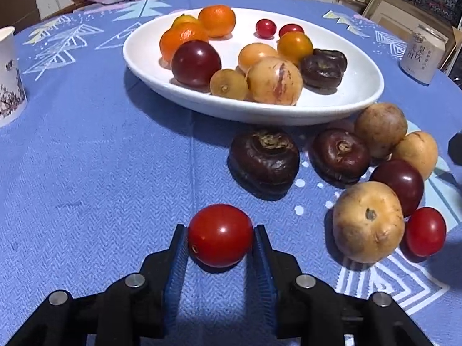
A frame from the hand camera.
Could you tell me whether the red tomato would fit into a gap 0.05 metres wide? (Y/N) Answer: Y
How far away does the red tomato sit from the point where this was shot? Answer: around 0.11 metres
Can you tell how far the table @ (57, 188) is from the camera? Answer: around 0.14 metres
